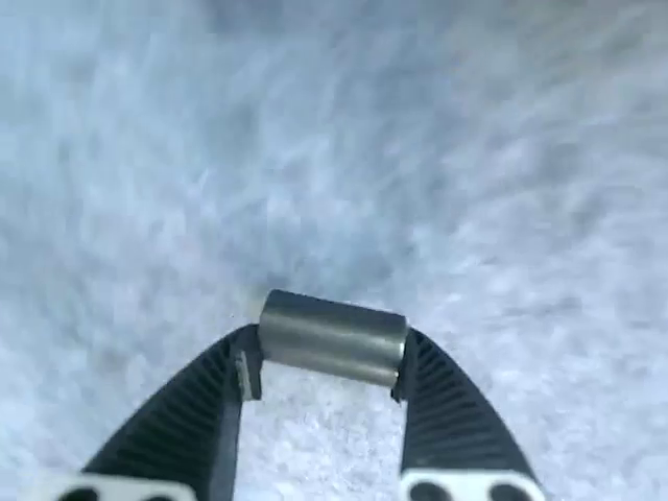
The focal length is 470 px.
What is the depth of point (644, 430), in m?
0.149
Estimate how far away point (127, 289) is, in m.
0.134
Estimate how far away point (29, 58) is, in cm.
10.8
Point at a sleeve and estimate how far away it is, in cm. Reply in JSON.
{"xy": [332, 337], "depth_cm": 11.4}
